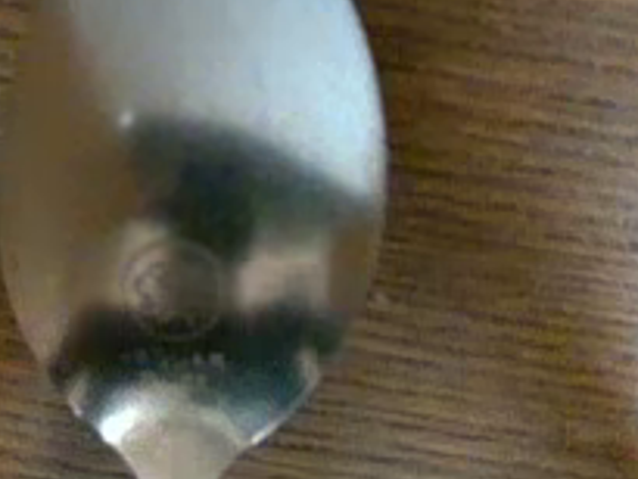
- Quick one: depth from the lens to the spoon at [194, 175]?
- 69 mm, roughly.
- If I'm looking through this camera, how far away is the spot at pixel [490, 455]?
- That's 93 mm.
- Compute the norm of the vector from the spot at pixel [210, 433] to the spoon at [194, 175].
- Roughly 20 mm in a straight line.
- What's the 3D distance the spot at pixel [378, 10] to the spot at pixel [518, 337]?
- Close to 31 mm.
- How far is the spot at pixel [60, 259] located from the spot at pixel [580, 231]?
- Roughly 42 mm.
